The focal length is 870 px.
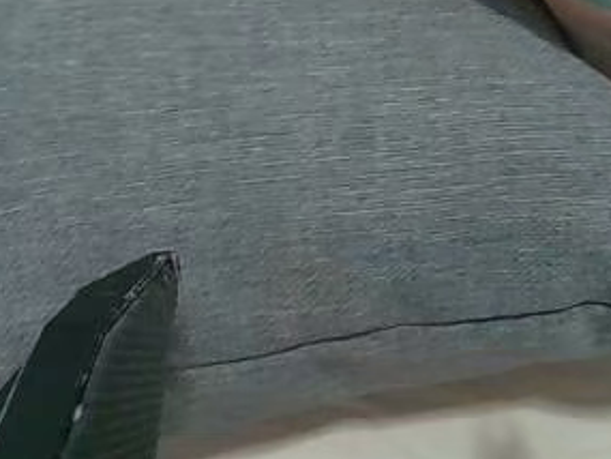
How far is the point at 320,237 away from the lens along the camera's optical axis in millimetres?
132

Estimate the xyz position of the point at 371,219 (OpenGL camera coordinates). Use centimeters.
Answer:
(1.0, 0.2, -13.3)

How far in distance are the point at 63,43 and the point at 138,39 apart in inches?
0.43

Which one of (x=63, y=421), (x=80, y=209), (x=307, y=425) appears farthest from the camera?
(x=307, y=425)

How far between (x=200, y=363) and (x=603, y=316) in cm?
6.6

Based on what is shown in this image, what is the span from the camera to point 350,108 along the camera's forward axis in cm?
13.5

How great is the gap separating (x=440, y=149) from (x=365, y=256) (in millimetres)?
21

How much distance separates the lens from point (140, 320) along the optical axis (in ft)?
0.341

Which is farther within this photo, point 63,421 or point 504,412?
point 504,412

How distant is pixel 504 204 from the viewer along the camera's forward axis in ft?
0.450

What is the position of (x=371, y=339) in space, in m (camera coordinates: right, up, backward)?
(0.011, -0.017, -0.141)

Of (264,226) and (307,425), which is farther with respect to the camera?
(307,425)

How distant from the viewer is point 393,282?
0.447 feet

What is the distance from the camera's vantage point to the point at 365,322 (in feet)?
0.454

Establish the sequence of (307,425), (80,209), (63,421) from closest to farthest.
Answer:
(63,421), (80,209), (307,425)

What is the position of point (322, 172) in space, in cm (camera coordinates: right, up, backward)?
(0.3, 0.9, -13.2)

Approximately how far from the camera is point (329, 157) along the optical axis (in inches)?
5.20

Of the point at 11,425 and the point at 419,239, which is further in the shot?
the point at 419,239

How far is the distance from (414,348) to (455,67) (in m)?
0.046

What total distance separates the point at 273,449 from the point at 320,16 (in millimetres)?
98

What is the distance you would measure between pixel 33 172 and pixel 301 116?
0.039m

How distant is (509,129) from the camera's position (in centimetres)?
13.8

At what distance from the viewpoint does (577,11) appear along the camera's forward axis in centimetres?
15.3
